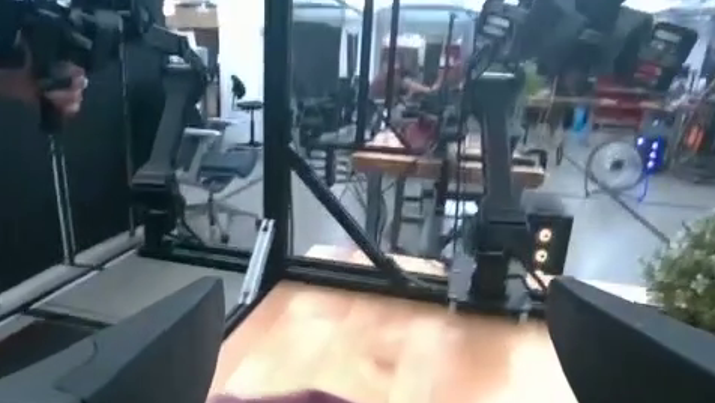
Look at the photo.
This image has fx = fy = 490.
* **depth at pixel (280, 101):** 769 millimeters
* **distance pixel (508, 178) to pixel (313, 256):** 342 millimeters
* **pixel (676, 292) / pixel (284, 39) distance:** 610 millimeters
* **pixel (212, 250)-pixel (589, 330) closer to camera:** Pixel (589, 330)
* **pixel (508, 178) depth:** 739 millimeters
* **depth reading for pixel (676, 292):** 562 millimeters
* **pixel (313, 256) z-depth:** 840 millimeters
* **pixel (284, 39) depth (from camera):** 740 millimeters
